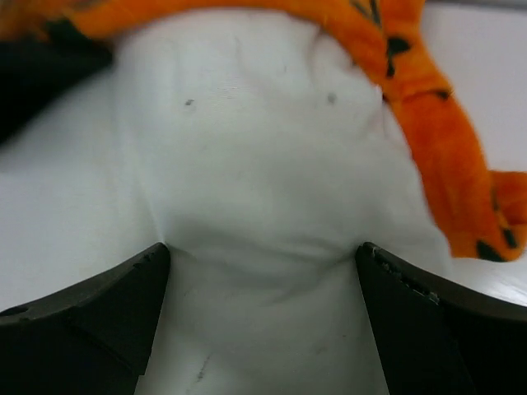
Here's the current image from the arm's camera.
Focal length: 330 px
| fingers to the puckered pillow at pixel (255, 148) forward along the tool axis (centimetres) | 3 |
